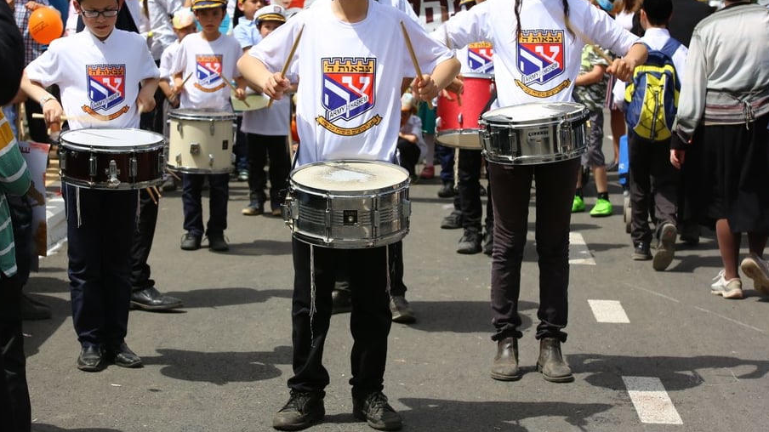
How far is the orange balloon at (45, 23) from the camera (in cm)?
904.7
